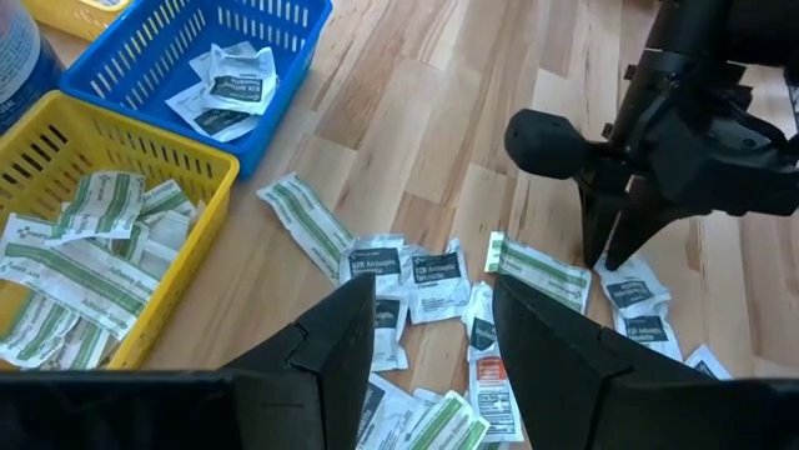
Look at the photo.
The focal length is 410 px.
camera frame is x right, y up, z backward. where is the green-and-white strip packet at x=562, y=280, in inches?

(4.9, -1.6, -12.2)

